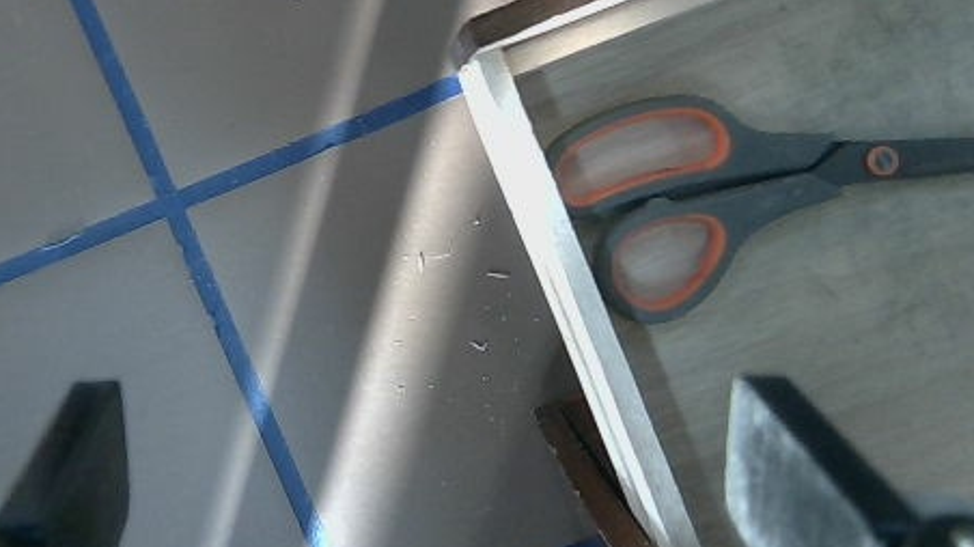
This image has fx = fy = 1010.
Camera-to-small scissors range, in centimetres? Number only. 35.3
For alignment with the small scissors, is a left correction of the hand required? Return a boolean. false
